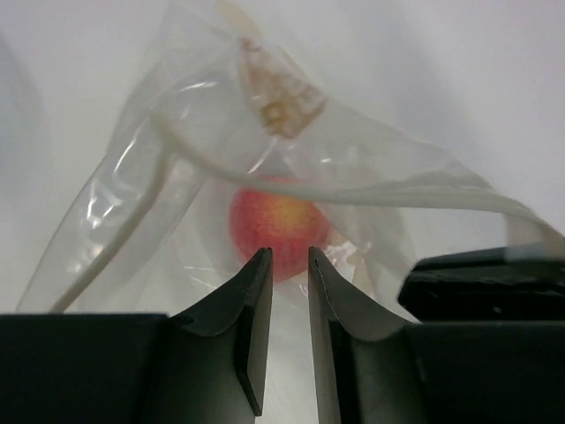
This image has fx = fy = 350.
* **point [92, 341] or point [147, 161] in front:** point [92, 341]
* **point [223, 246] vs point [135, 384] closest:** point [135, 384]
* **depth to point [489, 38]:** 321 millimeters
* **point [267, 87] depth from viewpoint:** 290 millimeters
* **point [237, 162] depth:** 282 millimeters
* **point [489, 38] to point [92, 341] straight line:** 398 millimeters
